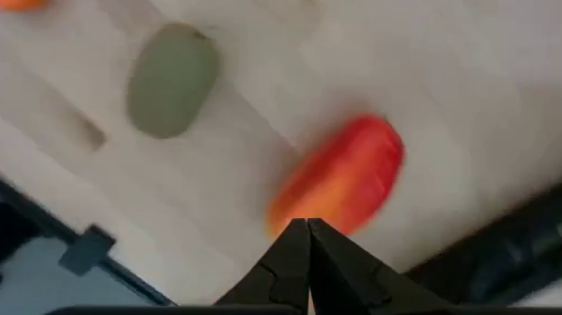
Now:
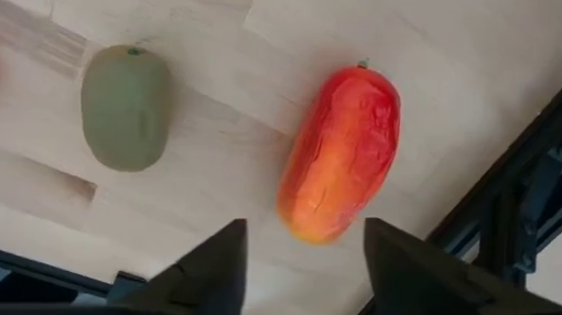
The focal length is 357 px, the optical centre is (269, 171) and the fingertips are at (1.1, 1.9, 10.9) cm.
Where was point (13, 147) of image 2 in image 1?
[47, 77]
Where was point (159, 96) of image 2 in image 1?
[207, 80]
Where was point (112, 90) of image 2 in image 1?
[170, 62]
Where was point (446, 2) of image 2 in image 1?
[466, 93]
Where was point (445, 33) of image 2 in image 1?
[458, 118]
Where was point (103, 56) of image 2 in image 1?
[172, 29]
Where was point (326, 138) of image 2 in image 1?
[336, 168]
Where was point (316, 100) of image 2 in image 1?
[337, 135]
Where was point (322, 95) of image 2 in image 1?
[344, 131]
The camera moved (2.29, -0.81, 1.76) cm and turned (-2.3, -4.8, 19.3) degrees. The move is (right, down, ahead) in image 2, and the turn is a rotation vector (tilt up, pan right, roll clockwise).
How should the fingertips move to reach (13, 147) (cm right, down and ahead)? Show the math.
Same point in image 1: (47, 77)
Lens distortion: small
Corrected for the turn = (47, 77) rotated by (2.3, 4.8, -19.3) degrees = (65, 138)
Parallax in x = 65 - 13 = 52 px
Pixels from centre = 65 - 269 = -204 px
Depth = (focal length * move right - pixels from centre * move ahead) / parallax = (357 * 2.29 - (-204) * 1.76) / 52 = (817.53 - (-359.04)) / 52 = 1176.57 / 52 = 22.6 cm
Right of the camera: about -16.4 cm
Down from the camera: about -1.6 cm
From the fingertips = (right, down, depth) - fingertips = (-16.4, -1.6, 22.6) - (1.1, 1.9, 10.9) = (-17.5, -3.5, 11.7) cm
Between the fingers? no
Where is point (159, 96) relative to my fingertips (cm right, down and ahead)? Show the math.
Same point in image 1: (207, 80)
Lens distortion: small
Corrected for the turn = (207, 80) rotated by (2.3, 4.8, -19.3) degrees = (208, 87)
Parallax in x = 208 - 159 = 49 px
Pixels from centre = 208 - 269 = -61 px
Depth = (focal length * move right - pixels from centre * move ahead) / parallax = (357 * 2.29 - (-61) * 1.76) / 49 = (817.53 - (-107.36)) / 49 = 924.89 / 49 = 18.9 cm
Right of the camera = (x - centre x) * depth / focal length = (159 - 269) * 18.9 / 357 = -5.8 cm
Down from the camera = (y - centre y) * depth / focal length = (96 - 171) * 18.9 / 357 = -4.0 cm
From the fingertips = (right, down, depth) - fingertips = (-5.8, -4.0, 18.9) - (1.1, 1.9, 10.9) = (-6.9, -5.9, 8.0) cm
Between the fingers? no
